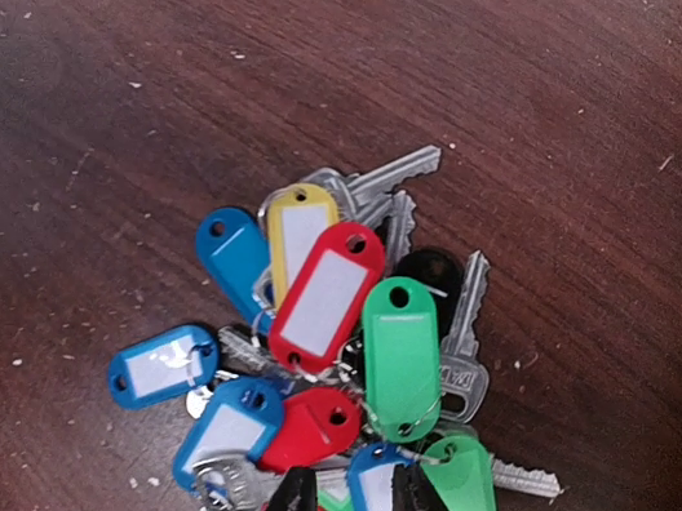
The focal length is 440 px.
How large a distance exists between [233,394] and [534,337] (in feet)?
0.305

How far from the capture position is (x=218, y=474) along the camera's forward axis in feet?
0.390

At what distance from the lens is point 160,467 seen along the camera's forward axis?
0.138 m

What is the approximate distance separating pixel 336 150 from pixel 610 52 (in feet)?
0.383

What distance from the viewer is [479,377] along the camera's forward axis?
0.127 meters

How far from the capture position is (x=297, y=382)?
126 mm

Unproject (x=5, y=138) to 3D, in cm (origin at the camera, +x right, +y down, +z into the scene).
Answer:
(-17.0, -5.8, 17.2)

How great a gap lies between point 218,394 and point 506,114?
0.130 m

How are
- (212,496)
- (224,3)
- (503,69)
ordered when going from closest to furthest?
(212,496)
(503,69)
(224,3)

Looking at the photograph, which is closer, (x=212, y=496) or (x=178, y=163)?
(x=212, y=496)

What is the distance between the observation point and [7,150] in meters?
0.170

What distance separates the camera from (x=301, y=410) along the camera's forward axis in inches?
4.77

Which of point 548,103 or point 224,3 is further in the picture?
point 224,3

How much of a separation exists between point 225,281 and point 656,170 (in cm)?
15.8

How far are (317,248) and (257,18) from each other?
0.101 meters

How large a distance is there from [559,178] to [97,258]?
0.563ft

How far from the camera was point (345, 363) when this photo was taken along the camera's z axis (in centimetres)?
12.9

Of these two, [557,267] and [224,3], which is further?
[224,3]

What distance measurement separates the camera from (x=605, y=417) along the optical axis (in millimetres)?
121

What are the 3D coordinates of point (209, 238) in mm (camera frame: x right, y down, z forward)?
(-44, -6, 144)

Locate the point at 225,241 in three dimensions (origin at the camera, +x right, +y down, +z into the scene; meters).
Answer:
(-0.039, -0.004, 0.143)

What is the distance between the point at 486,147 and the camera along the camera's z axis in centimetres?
13.9

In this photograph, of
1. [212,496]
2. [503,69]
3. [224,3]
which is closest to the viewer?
[212,496]
